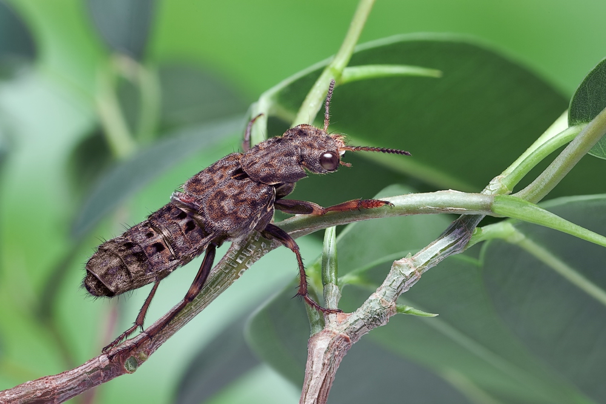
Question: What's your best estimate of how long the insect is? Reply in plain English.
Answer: Estimated 0.7 in.

